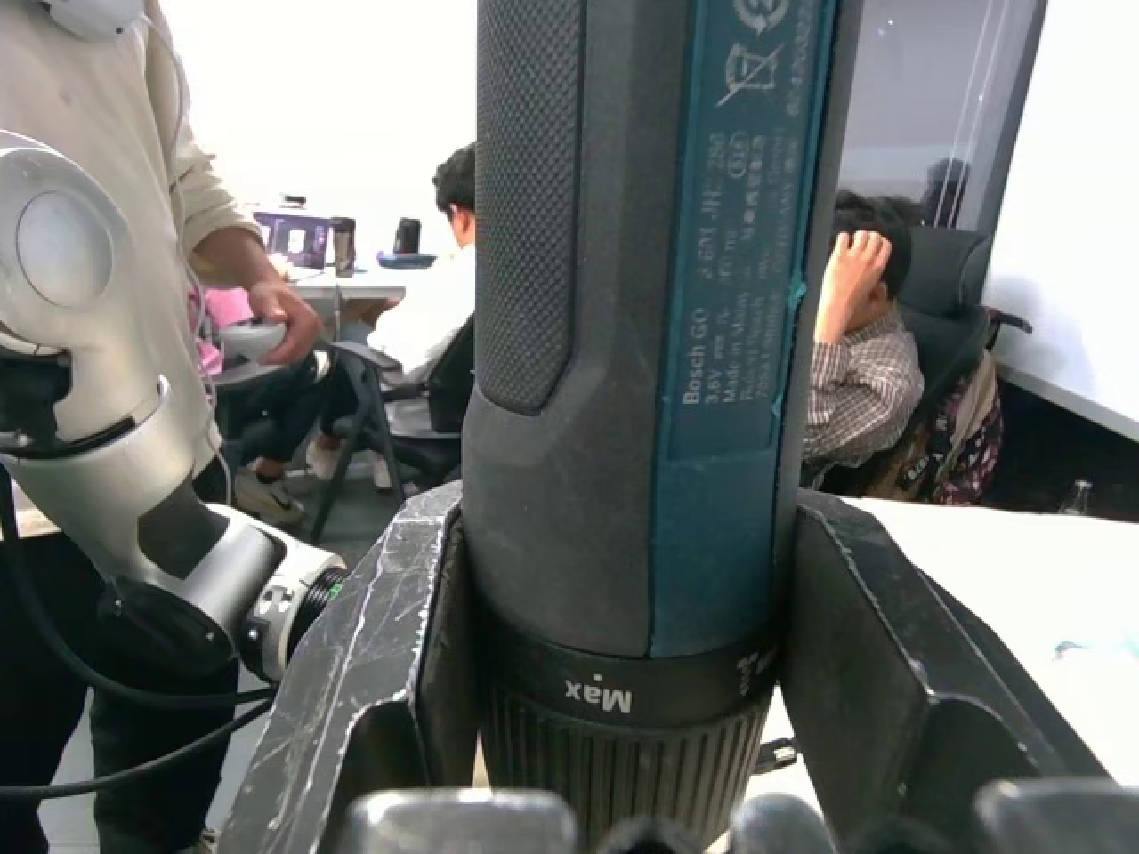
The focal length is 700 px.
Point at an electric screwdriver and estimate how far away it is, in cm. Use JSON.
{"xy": [662, 134], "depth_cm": 5.7}
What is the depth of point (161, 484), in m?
0.303
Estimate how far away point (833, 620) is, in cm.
7.1
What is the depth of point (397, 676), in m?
0.059
